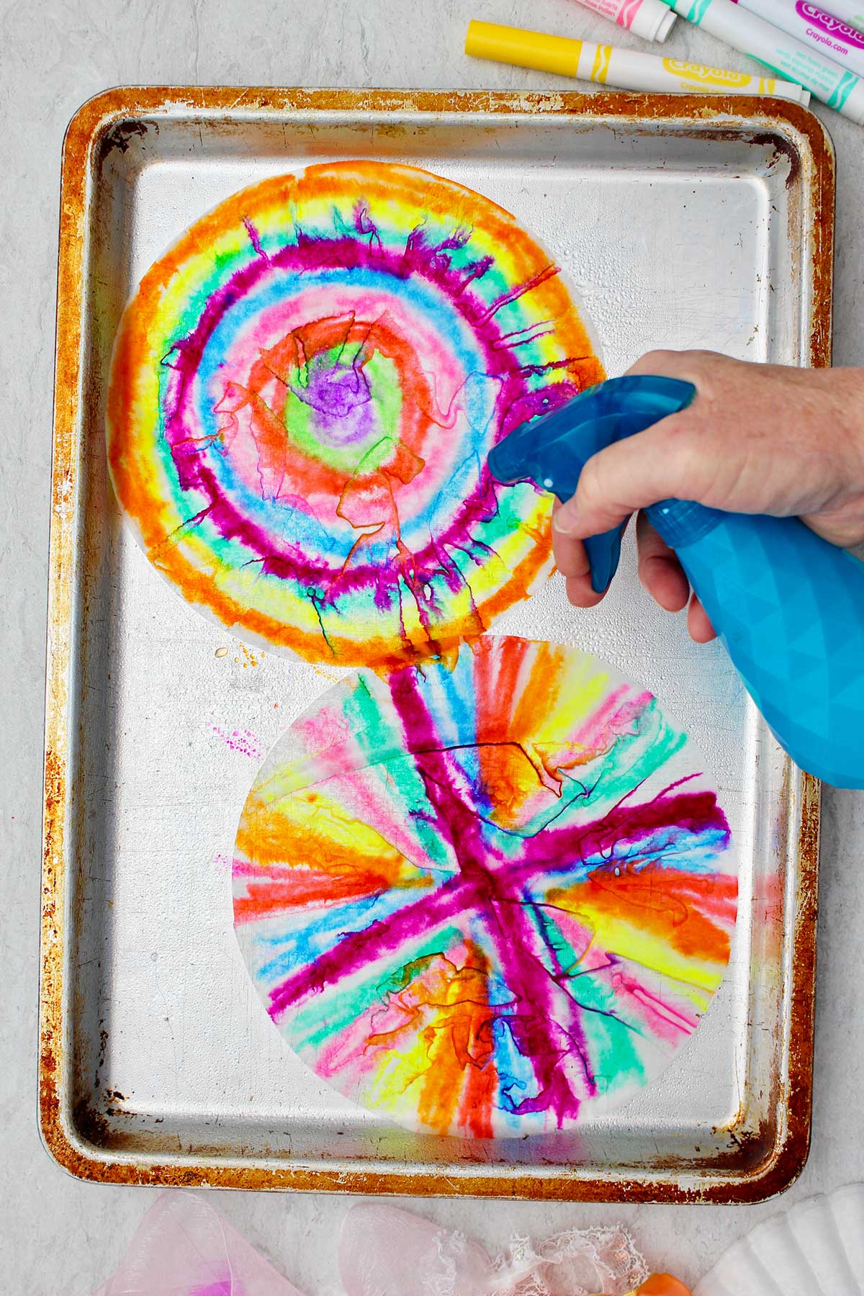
1. What does the metal baking tray at (212,711) measure across?
Best guess: 324 mm.
2. Before I do anything, I need to know how wide the marker at (615,64) is.
Around 14 mm across.
3. How long is the marker at (615,64) in reality?
My estimate is 142 mm.
4. What's the end-to-end length of the metal baking tray at (212,711)?
461 mm, roughly.
5. Find the distance between the marker at (615,64) and the camera.
Estimated at 478 mm.
